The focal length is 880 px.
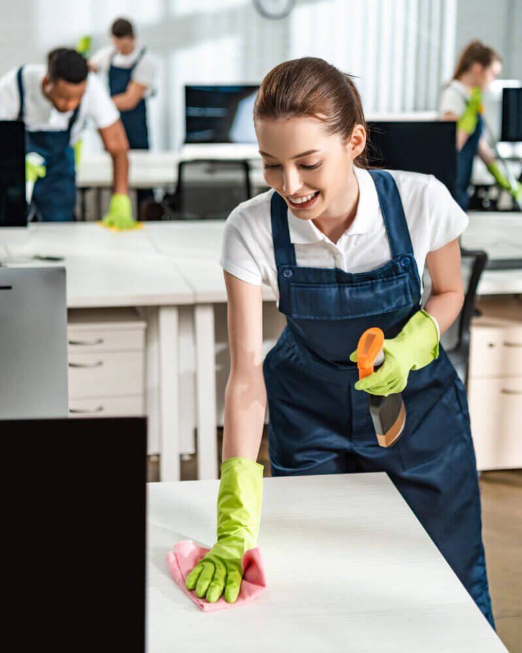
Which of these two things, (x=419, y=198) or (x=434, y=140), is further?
(x=434, y=140)

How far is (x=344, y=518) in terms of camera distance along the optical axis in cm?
131

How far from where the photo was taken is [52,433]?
61 centimetres

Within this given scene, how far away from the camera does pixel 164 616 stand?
107 cm

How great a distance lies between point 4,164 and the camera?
2.91 metres

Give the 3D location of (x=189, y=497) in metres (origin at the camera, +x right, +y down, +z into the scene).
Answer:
(-0.11, 0.27, 1.37)

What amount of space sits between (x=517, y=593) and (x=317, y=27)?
653 cm

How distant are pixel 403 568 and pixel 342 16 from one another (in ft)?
24.3

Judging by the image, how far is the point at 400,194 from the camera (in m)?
1.57

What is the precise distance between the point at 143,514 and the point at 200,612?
513 mm

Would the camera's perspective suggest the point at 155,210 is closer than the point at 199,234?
No

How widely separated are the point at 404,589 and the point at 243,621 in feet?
0.70

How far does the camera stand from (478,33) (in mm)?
8164

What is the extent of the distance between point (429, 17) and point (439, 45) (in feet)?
0.87

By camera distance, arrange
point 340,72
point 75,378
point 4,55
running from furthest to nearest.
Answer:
point 4,55, point 75,378, point 340,72

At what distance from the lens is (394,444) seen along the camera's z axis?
1.62m

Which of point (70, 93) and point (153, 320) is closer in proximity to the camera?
point (153, 320)

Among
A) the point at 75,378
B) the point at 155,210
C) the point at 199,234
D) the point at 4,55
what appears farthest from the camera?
the point at 4,55

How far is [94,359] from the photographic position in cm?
266

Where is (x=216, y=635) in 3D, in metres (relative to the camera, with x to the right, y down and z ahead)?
(-0.05, 0.36, 1.04)

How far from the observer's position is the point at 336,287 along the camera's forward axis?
1580 millimetres

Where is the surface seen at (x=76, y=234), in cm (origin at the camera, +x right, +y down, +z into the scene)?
(-73, -36, 348)

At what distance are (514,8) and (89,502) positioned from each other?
27.7 ft
